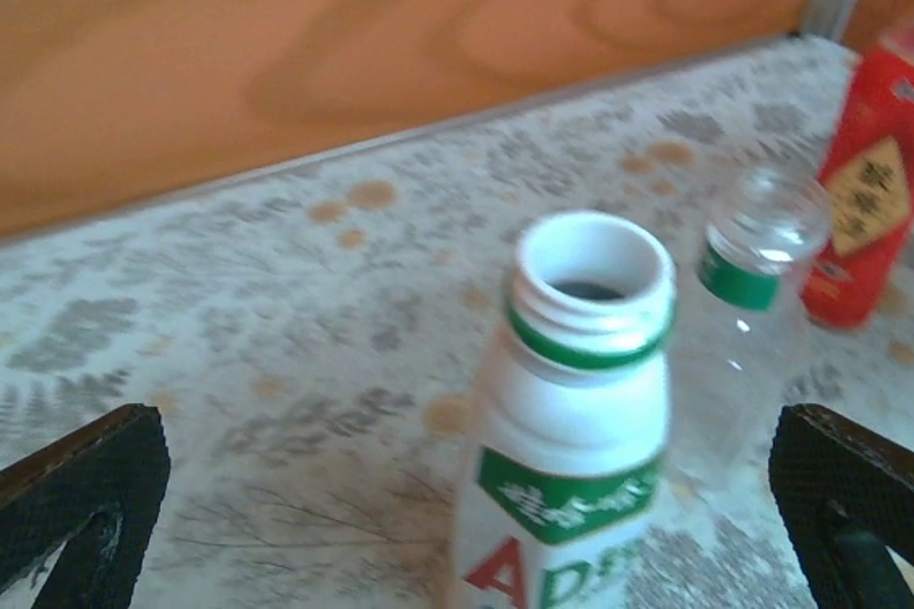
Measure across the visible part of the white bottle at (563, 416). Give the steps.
True span ≈ 5.1 cm
Opposite edges: (473, 401), (666, 435)
Span in pixels = √((666 − 473)² + (435 − 401)²) = 196 px
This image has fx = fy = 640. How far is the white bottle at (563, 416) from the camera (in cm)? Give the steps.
Depth = focal length × true span / span in pixels = 640 × 5.1 / 196 = 16.7 cm
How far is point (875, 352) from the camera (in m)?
0.381
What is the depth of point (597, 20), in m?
0.664
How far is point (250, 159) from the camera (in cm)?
55.8
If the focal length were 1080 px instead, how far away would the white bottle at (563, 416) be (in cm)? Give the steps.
Depth = focal length × true span / span in pixels = 1080 × 5.1 / 196 = 28.1 cm
